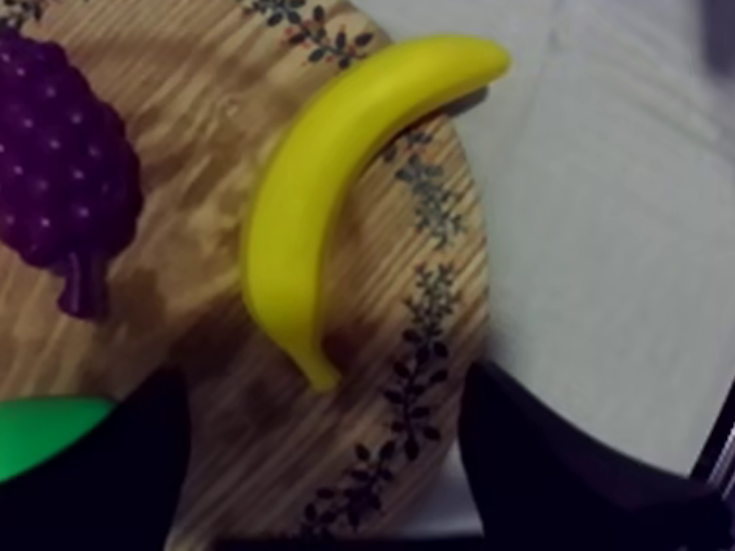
the smooth curved banana seen at (323, 196) camera range (cm) = 22.5
depth gap the round wooden board seen at (182, 313) vs the glossy green pear seen at (21, 442) (cm) = 5.5
3D dist the round wooden board seen at (182, 313) to the smooth curved banana seen at (323, 196) (cm) = 8.5
d(pixel (383, 364), the glossy green pear seen at (21, 442)) (cm) = 15.2
